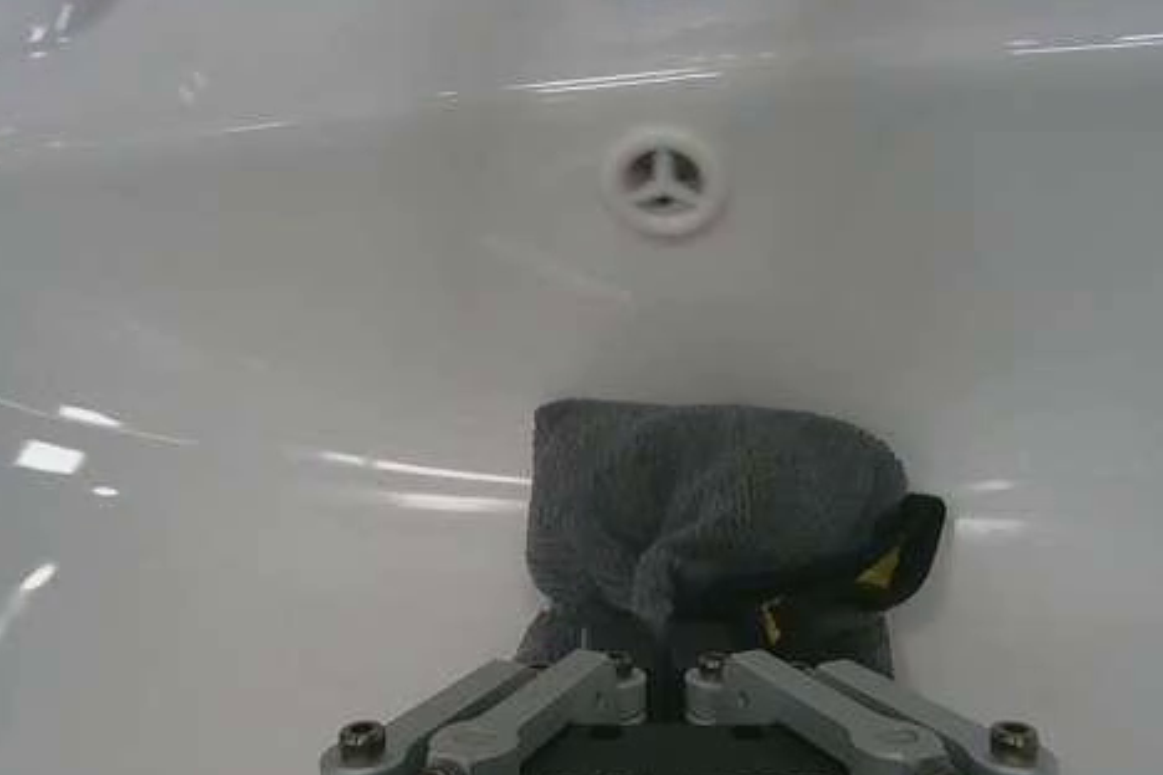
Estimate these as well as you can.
> between the washbasin and the drain which is further from camera
The washbasin.
> Does the drain measure wider than 10mm across? Answer yes or no.
Yes.
